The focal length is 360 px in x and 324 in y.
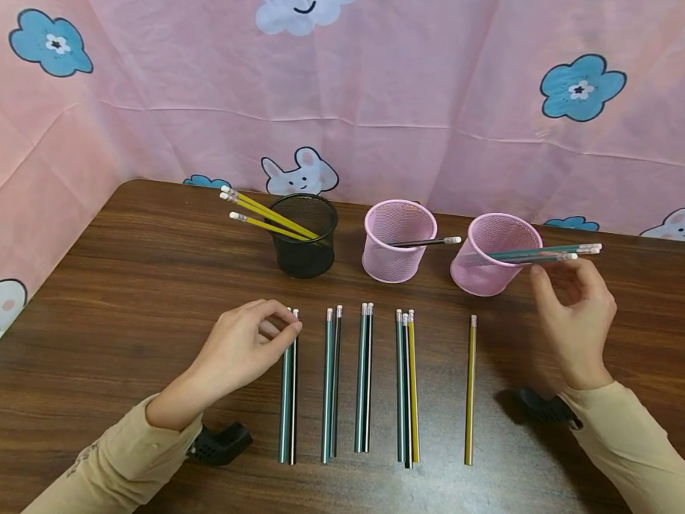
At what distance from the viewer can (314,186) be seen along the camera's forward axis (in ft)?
1.893

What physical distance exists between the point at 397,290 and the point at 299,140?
268 mm

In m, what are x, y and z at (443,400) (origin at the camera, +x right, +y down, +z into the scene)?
(0.116, 0.183, 0.412)

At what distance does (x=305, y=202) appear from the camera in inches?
18.03

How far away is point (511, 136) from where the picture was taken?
442 mm

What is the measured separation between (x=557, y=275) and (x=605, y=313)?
7.5cm

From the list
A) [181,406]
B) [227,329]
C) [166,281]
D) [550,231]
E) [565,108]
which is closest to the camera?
[181,406]

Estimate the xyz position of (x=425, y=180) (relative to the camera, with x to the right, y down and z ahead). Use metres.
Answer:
(0.124, -0.129, 0.534)

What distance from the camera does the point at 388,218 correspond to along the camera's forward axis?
46.1cm

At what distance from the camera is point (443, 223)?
0.597m

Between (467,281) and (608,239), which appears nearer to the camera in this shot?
(467,281)

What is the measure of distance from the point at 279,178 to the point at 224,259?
6.45 inches

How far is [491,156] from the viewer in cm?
46.8

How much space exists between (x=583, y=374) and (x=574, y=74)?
13.47 inches

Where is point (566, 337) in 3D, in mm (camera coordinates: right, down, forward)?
(209, 83, 329)

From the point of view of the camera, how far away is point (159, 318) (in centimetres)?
46.1

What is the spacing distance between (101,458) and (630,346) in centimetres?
57.2

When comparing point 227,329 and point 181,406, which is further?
point 227,329

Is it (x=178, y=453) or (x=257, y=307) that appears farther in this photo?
(x=257, y=307)

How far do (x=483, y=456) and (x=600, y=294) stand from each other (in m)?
0.220

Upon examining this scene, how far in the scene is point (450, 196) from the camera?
54.9cm

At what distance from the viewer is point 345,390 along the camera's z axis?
41.4 cm

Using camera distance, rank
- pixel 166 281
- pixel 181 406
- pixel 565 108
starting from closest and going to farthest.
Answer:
pixel 181 406
pixel 565 108
pixel 166 281
